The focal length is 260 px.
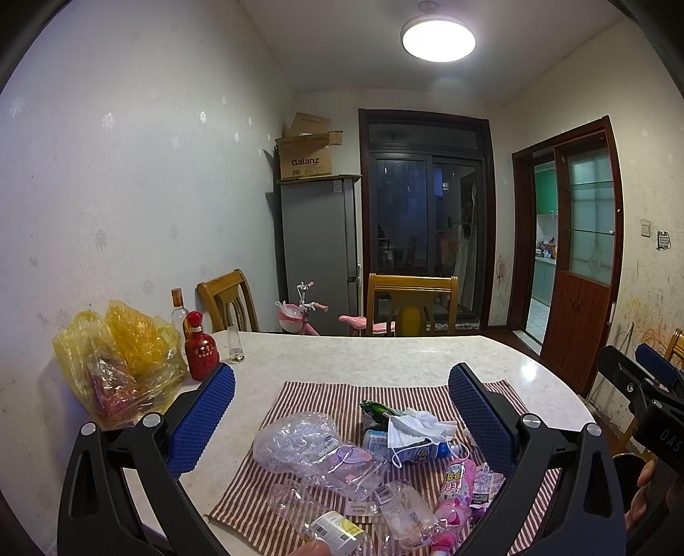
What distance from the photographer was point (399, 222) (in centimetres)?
278.0

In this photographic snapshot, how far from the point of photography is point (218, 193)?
3.915ft

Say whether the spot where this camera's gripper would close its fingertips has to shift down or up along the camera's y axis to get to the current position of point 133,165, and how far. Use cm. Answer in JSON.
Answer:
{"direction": "up", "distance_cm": 44.8}

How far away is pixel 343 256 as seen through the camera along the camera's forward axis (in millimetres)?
2029

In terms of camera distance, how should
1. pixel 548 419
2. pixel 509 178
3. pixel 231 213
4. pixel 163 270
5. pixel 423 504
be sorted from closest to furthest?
pixel 423 504 < pixel 548 419 < pixel 163 270 < pixel 231 213 < pixel 509 178

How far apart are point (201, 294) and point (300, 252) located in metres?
1.08

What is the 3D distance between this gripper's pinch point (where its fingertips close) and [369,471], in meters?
0.32

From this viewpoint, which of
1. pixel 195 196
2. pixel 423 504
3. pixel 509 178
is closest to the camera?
pixel 423 504

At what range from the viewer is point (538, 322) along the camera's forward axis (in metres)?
2.81

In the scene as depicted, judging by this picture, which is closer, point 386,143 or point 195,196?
point 195,196

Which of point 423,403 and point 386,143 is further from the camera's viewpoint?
point 386,143

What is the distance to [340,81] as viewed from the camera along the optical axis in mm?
2111

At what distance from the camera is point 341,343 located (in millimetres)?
913

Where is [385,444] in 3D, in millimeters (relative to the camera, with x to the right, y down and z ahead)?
(77, 263, 389)

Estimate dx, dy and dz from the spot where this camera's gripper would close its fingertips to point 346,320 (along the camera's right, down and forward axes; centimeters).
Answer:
(4.4, 18.3, 168.6)

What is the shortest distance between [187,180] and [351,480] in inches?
46.35

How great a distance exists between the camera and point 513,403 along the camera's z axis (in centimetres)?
49.9

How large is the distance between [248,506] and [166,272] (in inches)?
34.00

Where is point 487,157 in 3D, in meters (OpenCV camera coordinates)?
(1.639, -1.478, 2.346)

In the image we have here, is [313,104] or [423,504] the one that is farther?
[313,104]

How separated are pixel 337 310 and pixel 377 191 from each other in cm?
141.7

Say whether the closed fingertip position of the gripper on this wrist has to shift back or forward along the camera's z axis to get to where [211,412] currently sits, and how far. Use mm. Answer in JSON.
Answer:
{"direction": "back", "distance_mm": 41}

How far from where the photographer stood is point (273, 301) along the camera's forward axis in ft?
6.71

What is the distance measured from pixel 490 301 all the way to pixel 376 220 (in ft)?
5.33

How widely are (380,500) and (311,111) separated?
121.86 inches

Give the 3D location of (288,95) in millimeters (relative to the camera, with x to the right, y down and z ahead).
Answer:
(-530, -1969, 2106)

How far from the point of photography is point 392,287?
114.0 cm
